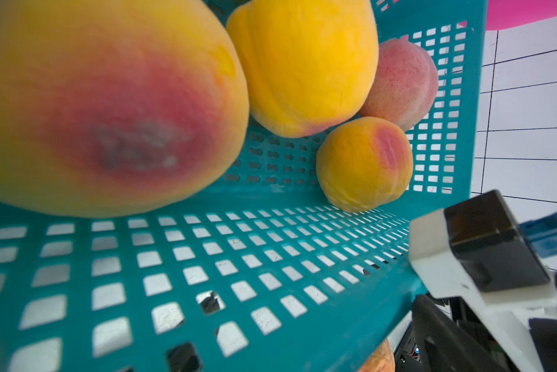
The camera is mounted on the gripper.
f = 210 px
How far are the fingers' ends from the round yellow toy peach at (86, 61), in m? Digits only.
0.105

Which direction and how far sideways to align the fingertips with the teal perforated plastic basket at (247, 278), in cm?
left by 2.3

